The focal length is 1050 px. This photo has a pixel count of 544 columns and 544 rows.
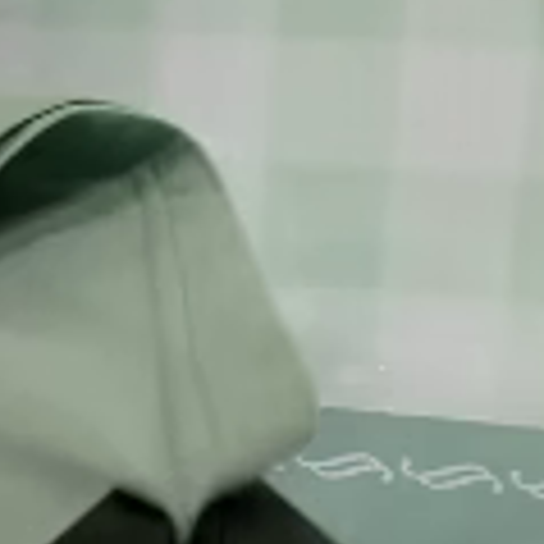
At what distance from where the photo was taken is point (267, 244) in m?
0.349

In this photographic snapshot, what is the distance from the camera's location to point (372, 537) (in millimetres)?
359

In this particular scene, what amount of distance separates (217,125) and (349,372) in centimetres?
9.3

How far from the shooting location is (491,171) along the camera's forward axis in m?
0.344

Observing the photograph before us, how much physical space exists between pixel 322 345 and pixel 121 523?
0.204 m

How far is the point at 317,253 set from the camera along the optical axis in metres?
0.349

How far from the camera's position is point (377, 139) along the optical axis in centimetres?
34.4

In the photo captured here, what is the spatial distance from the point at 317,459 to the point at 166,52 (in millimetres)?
145

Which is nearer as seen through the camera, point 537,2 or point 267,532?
point 267,532

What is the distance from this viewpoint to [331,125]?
344 mm

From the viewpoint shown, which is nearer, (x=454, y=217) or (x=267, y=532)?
(x=267, y=532)

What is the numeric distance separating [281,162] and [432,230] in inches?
2.12

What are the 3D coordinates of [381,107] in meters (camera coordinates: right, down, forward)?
(0.035, -0.053, 0.343)

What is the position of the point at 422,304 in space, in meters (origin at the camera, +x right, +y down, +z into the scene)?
(0.049, 0.011, 0.350)

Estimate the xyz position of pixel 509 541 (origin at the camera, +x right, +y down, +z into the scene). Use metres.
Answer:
(0.079, 0.090, 0.357)

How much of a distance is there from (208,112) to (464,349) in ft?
0.377

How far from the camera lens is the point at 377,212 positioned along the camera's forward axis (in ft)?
1.138

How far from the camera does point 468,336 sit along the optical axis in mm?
351

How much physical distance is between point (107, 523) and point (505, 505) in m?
0.231

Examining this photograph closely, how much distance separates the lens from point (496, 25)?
1.114ft
